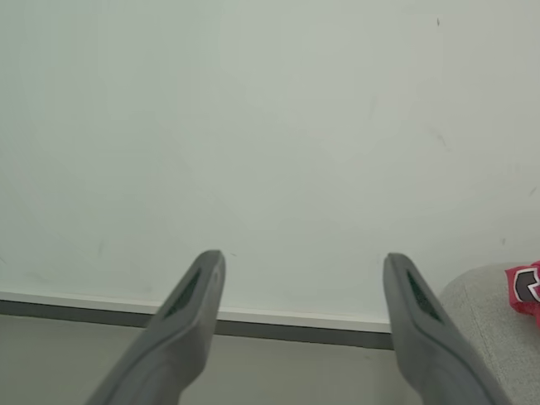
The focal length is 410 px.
Q: How far is the spot at pixel (308, 201) from where the picture was taken, in mm?
A: 703
Q: Tell me how far into the scene the spot at pixel (69, 16) sits, measured from the camera. I need it in mm.
A: 687
Q: i need the depth for the spot at pixel (200, 183)
I need it in mm.
A: 737
Q: For this photo, is the spot at pixel (257, 49) or the spot at pixel (258, 236) closer to the camera?
A: spot at pixel (257, 49)
Q: In this picture, how far from the camera is the spot at pixel (287, 381), in mm?
A: 722
Q: Judging from the image, how far is the spot at pixel (257, 49) from the spot at pixel (258, 236), in mm?
A: 316
Q: The spot at pixel (368, 121) closer than 1000 mm to the lens? Write 1 for yes and 0 for no.
A: 1
